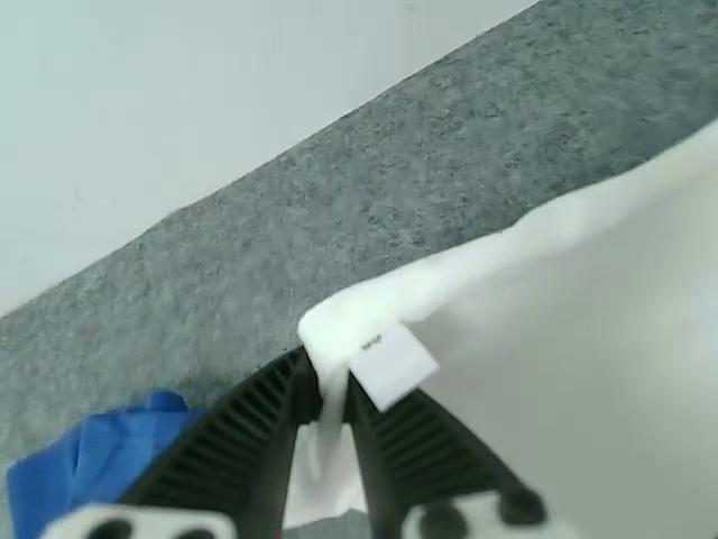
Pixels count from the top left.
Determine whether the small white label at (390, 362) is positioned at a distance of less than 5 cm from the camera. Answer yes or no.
no
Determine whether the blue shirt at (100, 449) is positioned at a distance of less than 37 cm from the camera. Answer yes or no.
yes
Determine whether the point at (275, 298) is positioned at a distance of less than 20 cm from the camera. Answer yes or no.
no
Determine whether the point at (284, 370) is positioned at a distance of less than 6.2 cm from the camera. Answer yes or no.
no
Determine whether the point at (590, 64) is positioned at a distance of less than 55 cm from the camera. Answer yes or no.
yes
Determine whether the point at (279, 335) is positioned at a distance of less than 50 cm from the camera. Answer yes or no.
yes
